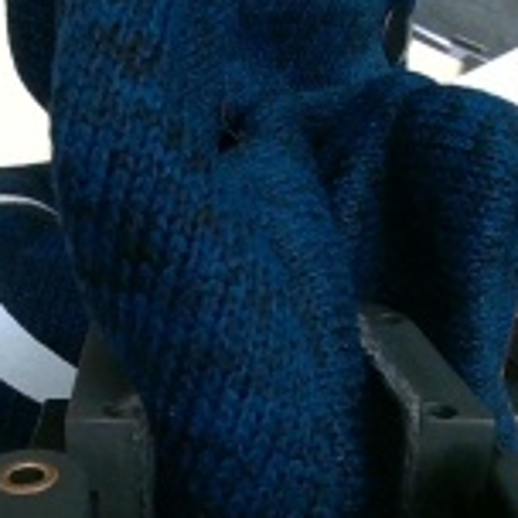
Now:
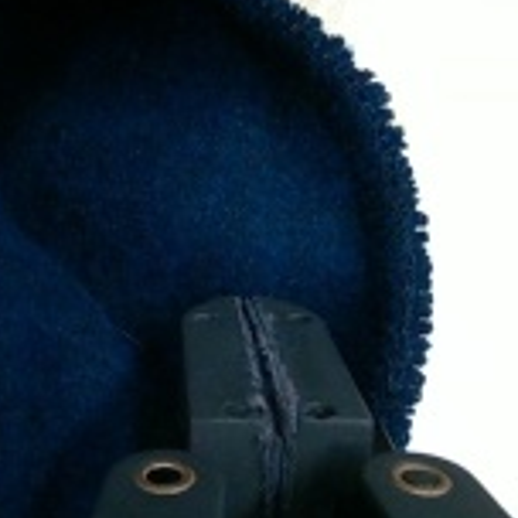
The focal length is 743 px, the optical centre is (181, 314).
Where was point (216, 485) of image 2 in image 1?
on the gripper
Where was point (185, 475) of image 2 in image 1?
on the gripper
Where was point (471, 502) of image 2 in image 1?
on the gripper
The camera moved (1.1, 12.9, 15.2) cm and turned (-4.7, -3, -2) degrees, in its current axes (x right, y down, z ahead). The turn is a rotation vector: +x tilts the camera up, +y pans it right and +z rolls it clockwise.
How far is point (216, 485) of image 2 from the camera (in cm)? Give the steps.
In image 1: it moves with the camera, so can't triangulate
Depth: about 6.9 cm
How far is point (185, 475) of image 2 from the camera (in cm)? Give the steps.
In image 1: it moves with the camera, so can't triangulate
Depth: about 7.1 cm
